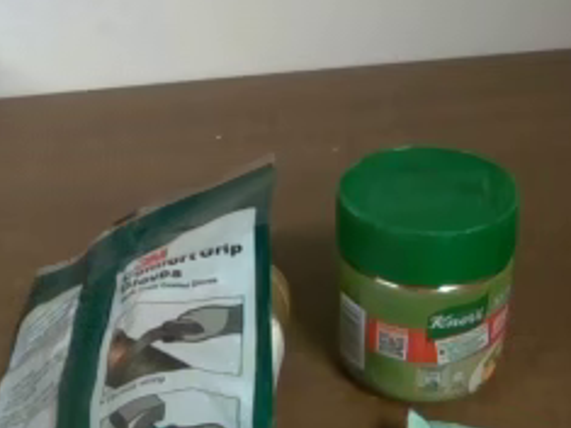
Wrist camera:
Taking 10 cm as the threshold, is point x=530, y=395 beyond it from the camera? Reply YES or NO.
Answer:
YES.
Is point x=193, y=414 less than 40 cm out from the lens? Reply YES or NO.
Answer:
YES.
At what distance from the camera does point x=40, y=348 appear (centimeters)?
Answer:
Roughly 32.2 cm.
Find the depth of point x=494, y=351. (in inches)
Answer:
Depth: 12.7 in.
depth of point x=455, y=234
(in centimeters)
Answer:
Estimated at 28.3 cm.
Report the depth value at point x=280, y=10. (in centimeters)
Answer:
I'd say 59.7 cm.
